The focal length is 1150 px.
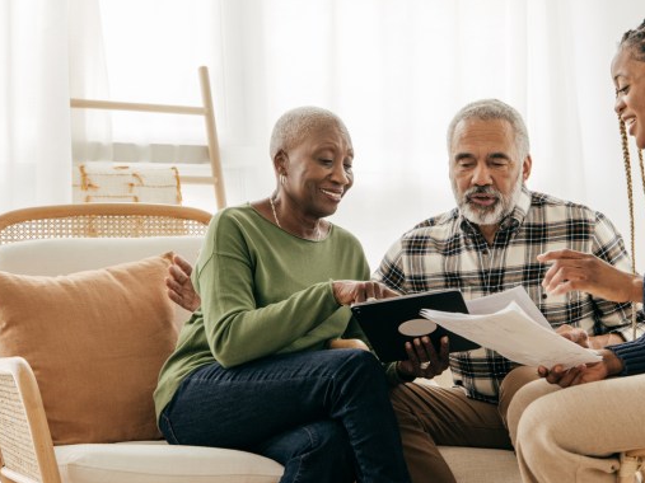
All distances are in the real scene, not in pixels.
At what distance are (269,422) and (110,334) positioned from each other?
1.46ft

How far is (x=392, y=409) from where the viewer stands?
1904mm

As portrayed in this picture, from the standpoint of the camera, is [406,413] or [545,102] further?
[545,102]

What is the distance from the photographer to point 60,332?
2.18 m

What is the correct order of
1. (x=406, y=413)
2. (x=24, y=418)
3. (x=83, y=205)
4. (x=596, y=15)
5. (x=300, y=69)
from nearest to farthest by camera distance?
(x=24, y=418) < (x=406, y=413) < (x=83, y=205) < (x=300, y=69) < (x=596, y=15)

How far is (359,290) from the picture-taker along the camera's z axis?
1912 millimetres

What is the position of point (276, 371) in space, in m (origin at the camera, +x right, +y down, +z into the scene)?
(-0.08, 0.22, 1.94)

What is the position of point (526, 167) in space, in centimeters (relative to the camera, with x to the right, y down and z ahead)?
(42, -15, 235)

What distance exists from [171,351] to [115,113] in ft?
4.08

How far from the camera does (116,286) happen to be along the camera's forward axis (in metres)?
2.30

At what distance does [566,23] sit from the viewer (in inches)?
160

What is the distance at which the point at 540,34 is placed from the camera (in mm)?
4039

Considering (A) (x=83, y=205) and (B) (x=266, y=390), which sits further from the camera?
(A) (x=83, y=205)

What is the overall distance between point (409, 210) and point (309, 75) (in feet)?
1.79

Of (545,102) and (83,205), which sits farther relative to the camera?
(545,102)

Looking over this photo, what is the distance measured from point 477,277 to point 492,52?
5.92 ft

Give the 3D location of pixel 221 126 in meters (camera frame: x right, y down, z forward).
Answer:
(-0.30, -0.34, 3.47)

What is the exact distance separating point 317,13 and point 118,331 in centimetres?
169

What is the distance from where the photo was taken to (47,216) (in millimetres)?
2592

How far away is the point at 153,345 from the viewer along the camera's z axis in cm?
225

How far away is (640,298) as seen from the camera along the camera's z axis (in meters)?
1.65

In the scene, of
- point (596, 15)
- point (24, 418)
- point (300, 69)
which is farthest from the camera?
point (596, 15)

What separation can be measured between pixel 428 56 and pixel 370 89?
0.84ft
